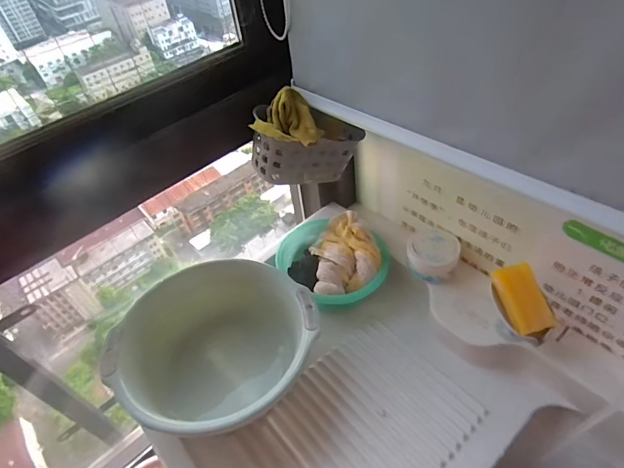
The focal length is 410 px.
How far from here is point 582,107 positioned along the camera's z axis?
41.7 cm

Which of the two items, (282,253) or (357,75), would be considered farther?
(282,253)

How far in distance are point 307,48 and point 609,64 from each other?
389 millimetres

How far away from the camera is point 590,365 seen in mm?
657

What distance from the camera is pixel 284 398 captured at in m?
0.68

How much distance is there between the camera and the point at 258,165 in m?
0.71

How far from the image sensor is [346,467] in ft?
1.98

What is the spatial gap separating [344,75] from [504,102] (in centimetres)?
22.8

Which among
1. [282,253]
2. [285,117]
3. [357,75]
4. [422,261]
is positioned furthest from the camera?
[282,253]

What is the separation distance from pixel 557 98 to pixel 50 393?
1.35 meters

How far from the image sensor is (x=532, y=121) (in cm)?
46.1

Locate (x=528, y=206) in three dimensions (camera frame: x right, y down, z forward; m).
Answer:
(0.328, -0.042, 0.614)

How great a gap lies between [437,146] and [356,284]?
13.46 inches

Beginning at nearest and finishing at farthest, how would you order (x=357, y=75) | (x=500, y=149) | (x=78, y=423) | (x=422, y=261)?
(x=500, y=149)
(x=357, y=75)
(x=422, y=261)
(x=78, y=423)

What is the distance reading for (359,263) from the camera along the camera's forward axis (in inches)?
31.91

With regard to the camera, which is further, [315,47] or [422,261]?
[422,261]

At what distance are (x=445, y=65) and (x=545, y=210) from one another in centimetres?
25.8

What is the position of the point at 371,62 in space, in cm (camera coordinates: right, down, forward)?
(8.3, -24.0, 56.7)

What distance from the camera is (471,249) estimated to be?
0.76 metres

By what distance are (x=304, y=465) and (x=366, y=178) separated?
1.898 feet

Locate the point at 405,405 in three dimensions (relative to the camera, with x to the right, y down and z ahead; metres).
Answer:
(0.154, 0.282, 0.666)

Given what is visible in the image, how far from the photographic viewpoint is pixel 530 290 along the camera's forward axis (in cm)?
64.6

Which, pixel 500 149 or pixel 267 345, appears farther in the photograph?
pixel 267 345
